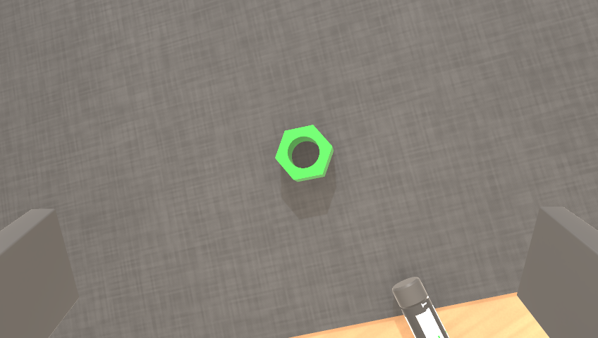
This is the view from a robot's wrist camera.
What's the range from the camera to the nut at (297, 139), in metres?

Somewhere near 0.200 m.

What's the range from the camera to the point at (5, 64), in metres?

Somewhere near 0.244 m.

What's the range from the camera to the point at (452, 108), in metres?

Somewhere near 0.201 m.

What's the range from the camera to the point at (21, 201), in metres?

Somewhere near 0.232 m.

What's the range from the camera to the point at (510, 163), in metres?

Somewhere near 0.194 m.

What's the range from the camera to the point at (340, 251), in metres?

Somewhere near 0.201 m.

